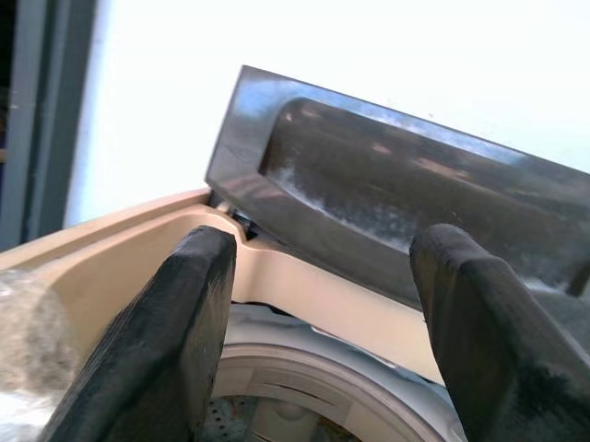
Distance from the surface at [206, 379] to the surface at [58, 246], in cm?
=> about 25 centimetres
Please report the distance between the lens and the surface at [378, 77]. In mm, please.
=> about 533 millimetres
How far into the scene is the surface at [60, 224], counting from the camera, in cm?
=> about 74 centimetres
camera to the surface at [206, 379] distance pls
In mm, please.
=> about 72 millimetres
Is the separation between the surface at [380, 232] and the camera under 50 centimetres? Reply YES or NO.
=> YES
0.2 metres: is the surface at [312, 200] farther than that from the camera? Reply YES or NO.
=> YES
